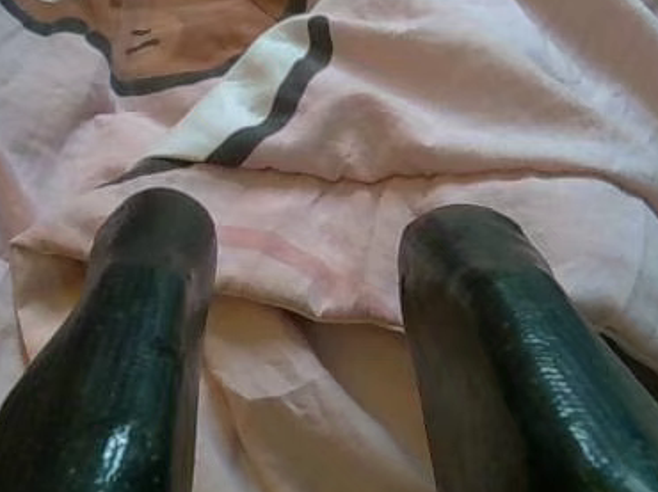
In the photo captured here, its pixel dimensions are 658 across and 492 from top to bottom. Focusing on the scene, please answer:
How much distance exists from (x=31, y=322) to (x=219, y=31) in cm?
17.7

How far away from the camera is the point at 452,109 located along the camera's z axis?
24.8 centimetres

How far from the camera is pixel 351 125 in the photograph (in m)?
0.250

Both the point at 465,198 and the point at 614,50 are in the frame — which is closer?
the point at 465,198

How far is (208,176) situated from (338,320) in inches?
2.74

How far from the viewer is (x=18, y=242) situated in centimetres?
23.4

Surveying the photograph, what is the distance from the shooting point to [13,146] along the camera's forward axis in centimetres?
27.3

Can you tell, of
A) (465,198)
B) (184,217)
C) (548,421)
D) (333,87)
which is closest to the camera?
(548,421)

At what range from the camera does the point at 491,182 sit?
0.230 m

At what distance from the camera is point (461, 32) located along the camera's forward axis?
0.267 meters

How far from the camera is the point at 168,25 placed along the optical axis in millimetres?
340

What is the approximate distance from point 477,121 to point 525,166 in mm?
25

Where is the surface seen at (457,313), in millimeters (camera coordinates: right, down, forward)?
(14, 7, 80)

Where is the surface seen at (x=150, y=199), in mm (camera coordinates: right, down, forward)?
(-25, -6, 96)

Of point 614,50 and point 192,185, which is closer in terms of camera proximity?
point 192,185

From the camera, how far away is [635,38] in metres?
0.281

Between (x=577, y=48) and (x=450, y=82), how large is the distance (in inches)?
2.53

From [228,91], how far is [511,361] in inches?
9.04

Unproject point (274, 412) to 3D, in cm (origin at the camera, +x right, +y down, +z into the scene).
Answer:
(-1.8, 5.3, 22.7)

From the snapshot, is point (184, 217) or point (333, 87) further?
point (333, 87)

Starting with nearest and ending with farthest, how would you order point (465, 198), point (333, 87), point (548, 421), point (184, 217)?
point (548, 421) < point (184, 217) < point (465, 198) < point (333, 87)

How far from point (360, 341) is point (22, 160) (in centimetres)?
15.3

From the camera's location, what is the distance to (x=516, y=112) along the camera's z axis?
244 millimetres
